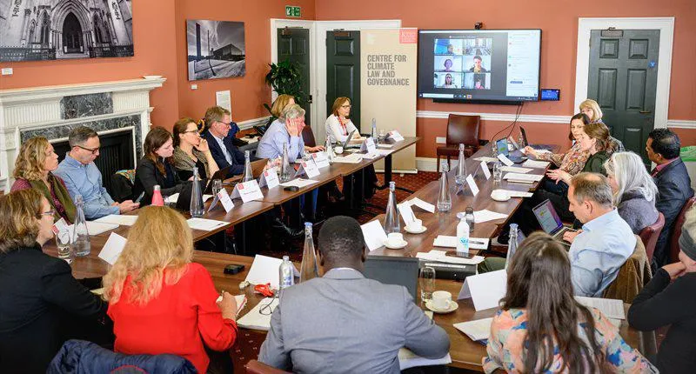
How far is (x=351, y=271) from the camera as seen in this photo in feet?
7.79

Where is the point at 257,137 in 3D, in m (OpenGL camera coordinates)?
(-1.08, 0.59, -9.04)

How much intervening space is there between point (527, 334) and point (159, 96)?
606 centimetres

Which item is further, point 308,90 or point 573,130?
point 308,90

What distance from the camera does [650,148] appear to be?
5.39m

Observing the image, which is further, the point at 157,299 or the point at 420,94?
the point at 420,94

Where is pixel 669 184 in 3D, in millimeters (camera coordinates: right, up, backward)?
(2212, 15, -5176)

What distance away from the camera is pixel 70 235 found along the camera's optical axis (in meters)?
4.00

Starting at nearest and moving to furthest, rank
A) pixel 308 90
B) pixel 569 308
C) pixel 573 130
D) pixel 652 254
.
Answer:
1. pixel 569 308
2. pixel 652 254
3. pixel 573 130
4. pixel 308 90

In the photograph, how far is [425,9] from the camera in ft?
33.3

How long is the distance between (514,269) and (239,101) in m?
7.37

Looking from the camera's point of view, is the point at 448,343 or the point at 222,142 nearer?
the point at 448,343

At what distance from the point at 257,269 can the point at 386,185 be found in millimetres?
5301

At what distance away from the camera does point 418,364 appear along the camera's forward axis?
2.62 meters

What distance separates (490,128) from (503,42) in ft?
3.83

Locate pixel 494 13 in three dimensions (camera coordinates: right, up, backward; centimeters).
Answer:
(191, 226, -978)

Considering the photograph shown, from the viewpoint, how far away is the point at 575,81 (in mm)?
9531

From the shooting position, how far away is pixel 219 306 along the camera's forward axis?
10.1ft

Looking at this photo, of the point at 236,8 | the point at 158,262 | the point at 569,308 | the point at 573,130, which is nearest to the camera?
the point at 569,308

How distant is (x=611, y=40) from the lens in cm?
927

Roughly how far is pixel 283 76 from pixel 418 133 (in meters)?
2.13

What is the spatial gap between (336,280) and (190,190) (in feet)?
9.13

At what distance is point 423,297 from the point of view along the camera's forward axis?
322cm
